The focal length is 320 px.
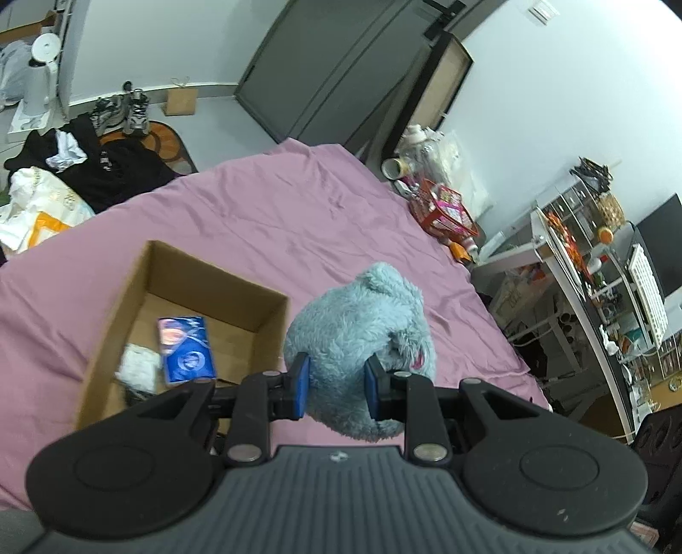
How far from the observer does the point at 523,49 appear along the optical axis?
2.356 ft

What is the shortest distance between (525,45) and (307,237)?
40.63 inches

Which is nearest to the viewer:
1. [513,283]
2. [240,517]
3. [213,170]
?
[240,517]

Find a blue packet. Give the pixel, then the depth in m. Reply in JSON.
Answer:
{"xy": [183, 343], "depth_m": 0.285}

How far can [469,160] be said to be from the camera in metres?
1.03

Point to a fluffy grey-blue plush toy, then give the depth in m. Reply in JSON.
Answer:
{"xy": [362, 324], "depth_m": 0.145}

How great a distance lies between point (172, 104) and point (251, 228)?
1096 millimetres

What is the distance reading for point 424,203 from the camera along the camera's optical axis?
75.2cm

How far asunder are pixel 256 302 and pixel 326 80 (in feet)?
4.03

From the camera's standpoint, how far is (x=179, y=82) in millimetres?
1081

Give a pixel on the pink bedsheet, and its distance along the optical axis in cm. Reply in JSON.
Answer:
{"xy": [273, 222], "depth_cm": 47.6}

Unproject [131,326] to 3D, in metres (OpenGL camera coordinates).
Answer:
(-0.214, -0.044, -0.279)

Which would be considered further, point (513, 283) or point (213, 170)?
point (513, 283)

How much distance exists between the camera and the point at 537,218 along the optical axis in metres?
0.78

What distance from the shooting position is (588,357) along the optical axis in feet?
3.09

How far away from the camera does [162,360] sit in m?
0.28

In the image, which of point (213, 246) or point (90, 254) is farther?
point (213, 246)

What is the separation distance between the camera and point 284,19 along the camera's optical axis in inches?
43.09

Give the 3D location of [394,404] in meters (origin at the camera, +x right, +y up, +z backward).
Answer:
(0.019, -0.040, -0.100)

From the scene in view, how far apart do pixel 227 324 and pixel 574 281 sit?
765 millimetres

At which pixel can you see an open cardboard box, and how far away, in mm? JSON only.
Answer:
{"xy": [128, 298], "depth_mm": 237}
